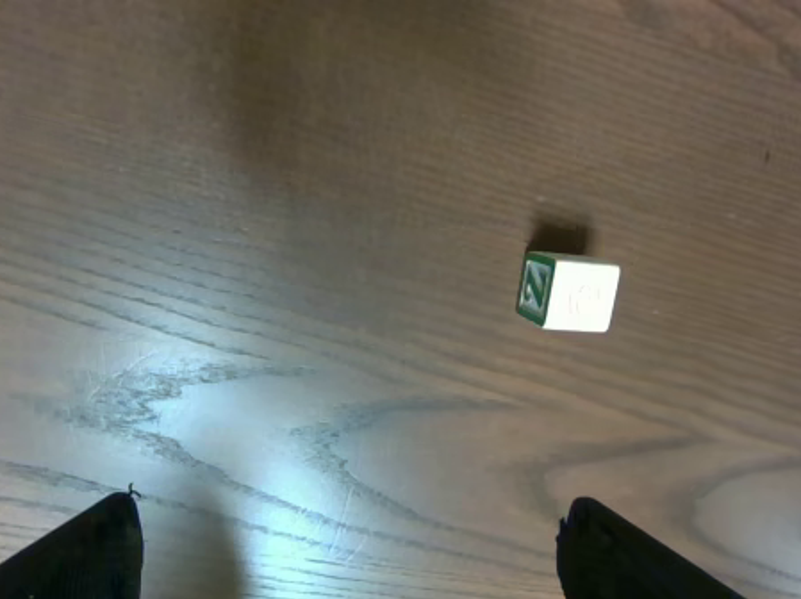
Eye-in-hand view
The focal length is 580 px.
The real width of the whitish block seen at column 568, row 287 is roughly 40 mm.
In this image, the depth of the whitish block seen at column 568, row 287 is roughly 240 mm.
